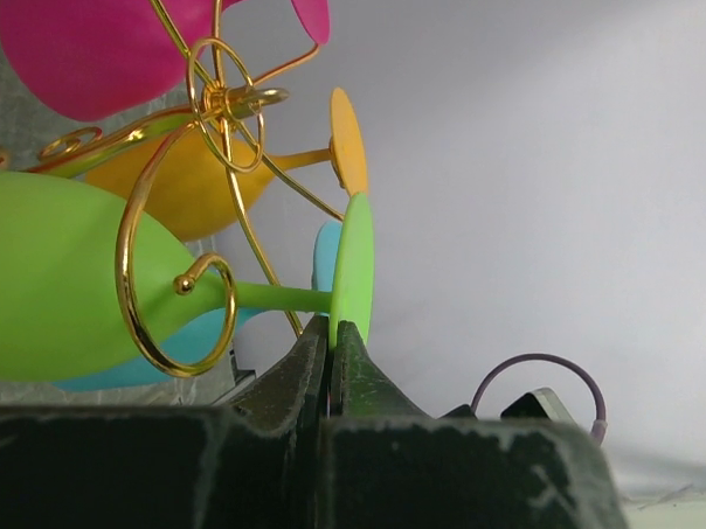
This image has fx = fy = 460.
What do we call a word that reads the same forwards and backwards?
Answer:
A word that reads the same in both directions is called a palindrome.
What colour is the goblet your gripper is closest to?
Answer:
Lime green
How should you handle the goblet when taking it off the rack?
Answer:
Grip it gently and slide it out slowly
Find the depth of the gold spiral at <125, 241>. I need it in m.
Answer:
0.127 m
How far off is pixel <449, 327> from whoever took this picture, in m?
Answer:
0.744 m
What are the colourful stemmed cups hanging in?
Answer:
A curly metal rack
